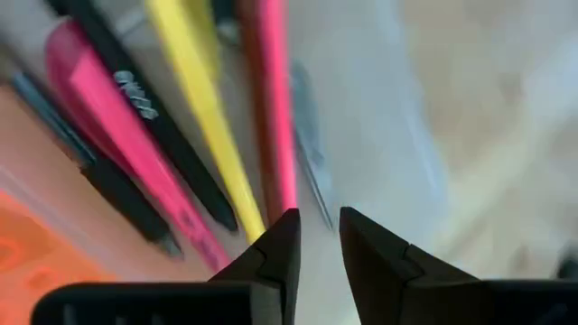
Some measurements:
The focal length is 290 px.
The direction the black pen seen at (154, 118) must move sideways to be horizontally centred in the image is right.
For the red pen seen at (273, 108) to get to the black pen seen at (154, 118), it must be dragged across the image to the left.
Left/right direction to push the pink pen seen at (109, 118) to the red pen seen at (273, 108): right.
